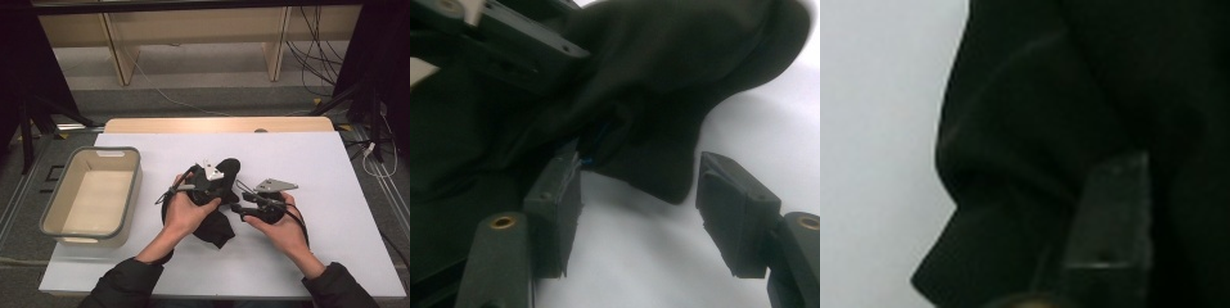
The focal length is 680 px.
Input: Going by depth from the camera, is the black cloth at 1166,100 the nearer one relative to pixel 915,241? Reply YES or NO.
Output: YES
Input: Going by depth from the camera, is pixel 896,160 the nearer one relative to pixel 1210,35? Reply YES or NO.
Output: NO
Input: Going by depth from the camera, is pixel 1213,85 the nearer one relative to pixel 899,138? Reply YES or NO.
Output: YES
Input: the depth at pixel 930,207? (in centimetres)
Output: 21.1
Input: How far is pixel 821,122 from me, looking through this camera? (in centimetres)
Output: 24.1
